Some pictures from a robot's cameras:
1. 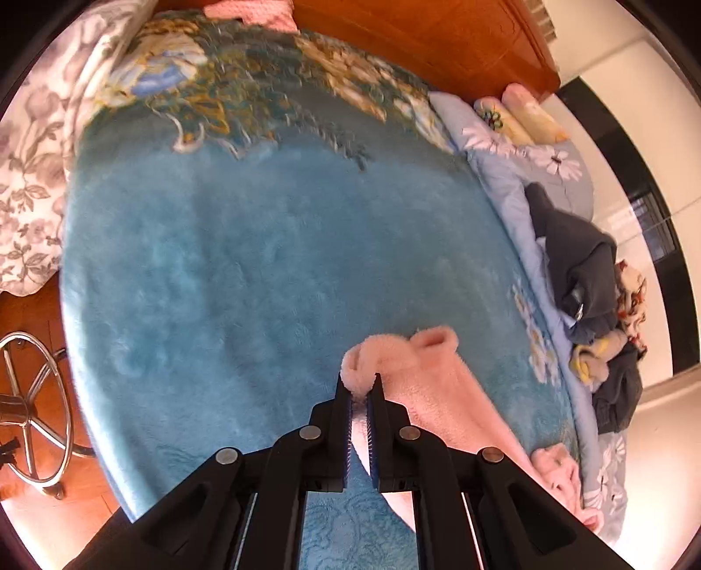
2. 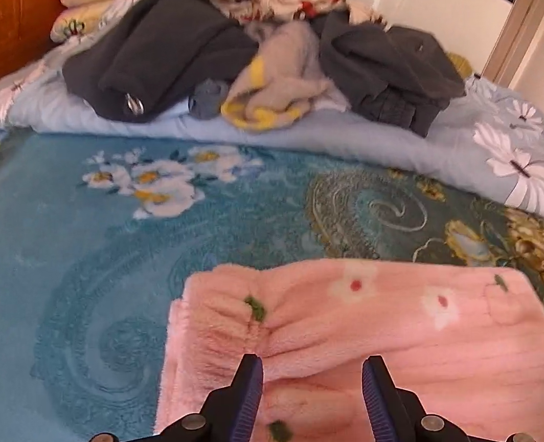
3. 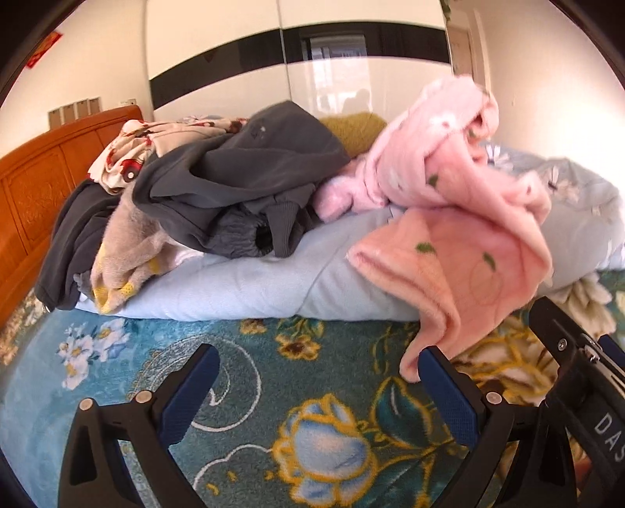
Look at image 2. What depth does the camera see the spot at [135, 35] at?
31.3 cm
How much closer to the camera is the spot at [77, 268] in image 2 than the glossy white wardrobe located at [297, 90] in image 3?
91.3 cm
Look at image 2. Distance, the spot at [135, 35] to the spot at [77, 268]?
28.0 cm
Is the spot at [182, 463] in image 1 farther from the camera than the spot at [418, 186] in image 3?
No
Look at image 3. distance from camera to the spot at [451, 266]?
18.8 cm
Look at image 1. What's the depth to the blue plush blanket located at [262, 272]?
14.9 cm
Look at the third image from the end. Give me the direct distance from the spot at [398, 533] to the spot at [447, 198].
38.3 cm
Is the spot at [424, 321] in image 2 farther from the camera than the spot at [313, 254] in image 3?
No
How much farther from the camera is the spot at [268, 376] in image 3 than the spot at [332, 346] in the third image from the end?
2.6 cm
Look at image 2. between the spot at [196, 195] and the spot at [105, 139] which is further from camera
The spot at [105, 139]
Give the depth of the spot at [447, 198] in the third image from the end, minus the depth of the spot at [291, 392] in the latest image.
16.8 cm
